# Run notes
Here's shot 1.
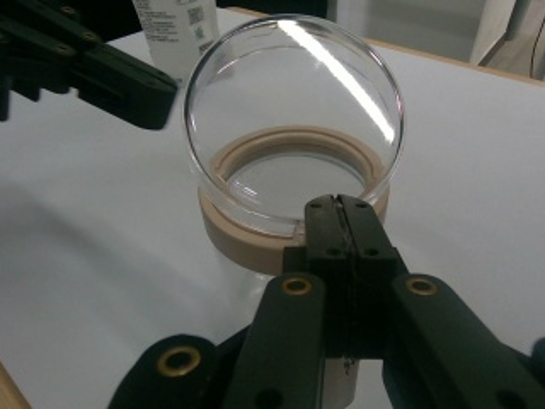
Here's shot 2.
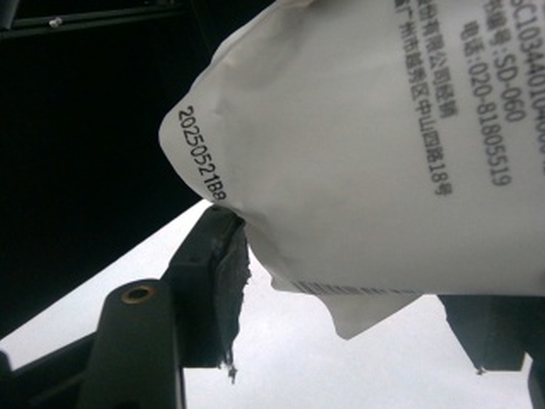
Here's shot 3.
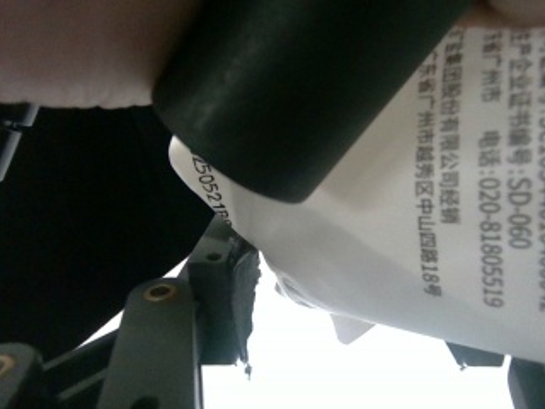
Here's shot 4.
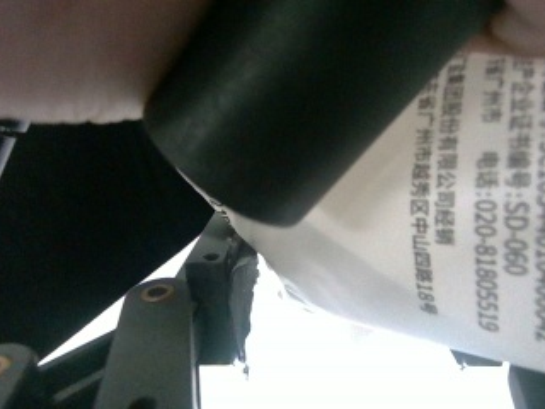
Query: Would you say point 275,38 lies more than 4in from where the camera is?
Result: nope
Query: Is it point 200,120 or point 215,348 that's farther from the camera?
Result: point 215,348
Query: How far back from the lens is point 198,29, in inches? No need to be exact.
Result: 2in
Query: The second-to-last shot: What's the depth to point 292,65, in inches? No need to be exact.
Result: 2in
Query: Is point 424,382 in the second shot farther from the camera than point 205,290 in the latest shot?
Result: yep
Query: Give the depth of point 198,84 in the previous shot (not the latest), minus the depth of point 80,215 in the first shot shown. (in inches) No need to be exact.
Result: -9in
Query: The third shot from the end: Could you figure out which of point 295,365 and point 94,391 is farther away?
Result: point 295,365
